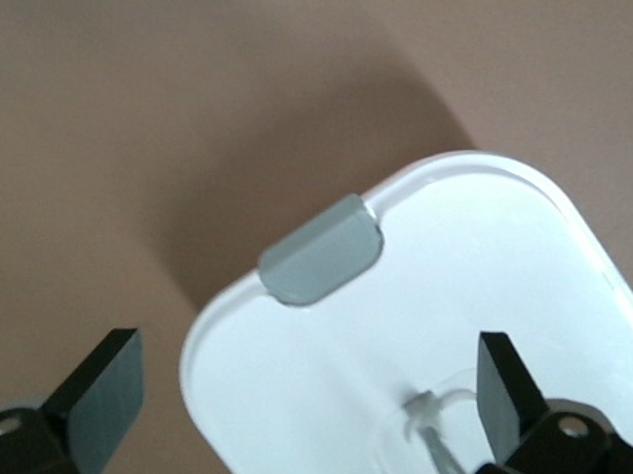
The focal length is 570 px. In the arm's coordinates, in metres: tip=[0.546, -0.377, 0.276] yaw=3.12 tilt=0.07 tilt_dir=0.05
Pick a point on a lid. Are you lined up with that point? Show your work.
Lid: at (305, 395)
Where the gripper would land: (345, 246)
Gap right in the picture: about -0.025 m
Gap up in the picture: about -0.091 m
Picture right, in the arm's axes = (cos(yaw), sin(yaw)) = (cos(3.12), sin(3.12)) = (-1.000, 0.022)
Picture up, in the arm's axes = (-sin(yaw), cos(yaw)) = (-0.022, -1.000)
Move = gap right * picture right + gap up * picture up = -0.025 * (-1.000, 0.022) + (-0.091) * (-0.022, -1.000) = (0.027, 0.090) m
New position = tip + move = (0.546, -0.377) + (0.027, 0.090) = (0.573, -0.287) m
Length of the move = sqrt(0.027^2 + 0.090^2) = 0.094 m
Lined up (within 0.02 m)? 0.094 >= 0.02, so no
